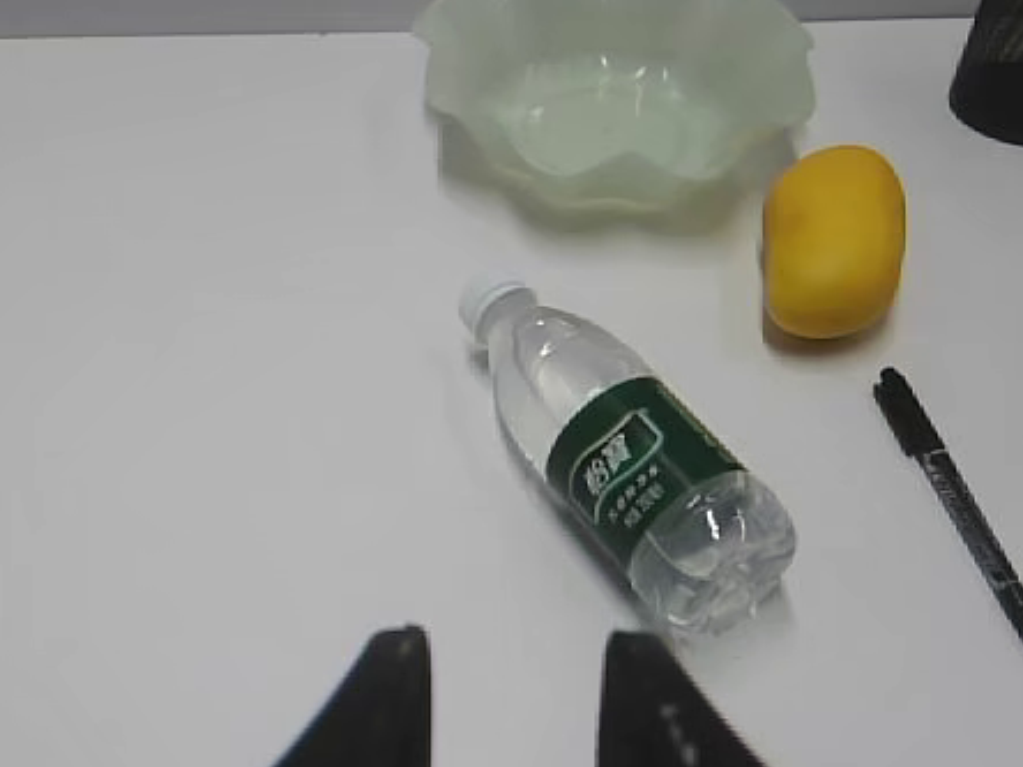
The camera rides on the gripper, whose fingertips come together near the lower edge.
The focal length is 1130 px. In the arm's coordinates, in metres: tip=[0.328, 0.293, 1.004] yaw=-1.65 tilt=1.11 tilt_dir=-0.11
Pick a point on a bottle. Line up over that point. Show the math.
Bottle: at (701, 540)
Where the gripper would land: below the picture
Offset right in the picture ≈ 0.079 m
Offset up in the picture ≈ 0.173 m
Picture right, in the arm's axes = (cos(yaw), sin(yaw)) = (cos(-1.65), sin(-1.65)) = (-0.079, -0.997)
Picture up, in the arm's axes = (-sin(yaw), cos(yaw)) = (0.997, -0.079)
Move = offset right × picture right + offset up × picture up = 0.079 × (-0.079, -0.997) + 0.173 × (0.997, -0.079) = (0.166, -0.092) m
New position = tip + move = (0.328, 0.293) + (0.166, -0.092) = (0.494, 0.201) m
Distance to move = √(0.166² + (-0.092)²) = 0.190 m
Lined up before moving (within 0.02 m)? 0.190 ≥ 0.02, so no
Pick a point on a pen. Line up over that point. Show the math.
Pen: at (906, 418)
Where the gripper would land: below the picture
Offset right in the picture ≈ 0.183 m
Offset up in the picture ≈ 0.267 m
Picture right, in the arm's axes = (cos(yaw), sin(yaw)) = (cos(-1.65), sin(-1.65)) = (-0.079, -0.997)
Picture up, in the arm's axes = (-sin(yaw), cos(yaw)) = (0.997, -0.079)
Move = offset right × picture right + offset up × picture up = 0.183 × (-0.079, -0.997) + 0.267 × (0.997, -0.079) = (0.252, -0.204) m
New position = tip + move = (0.328, 0.293) + (0.252, -0.204) = (0.580, 0.089) m
Distance to move = √(0.252² + (-0.204)²) = 0.324 m
Lined up before moving (within 0.02 m)? 0.324 ≥ 0.02, so no
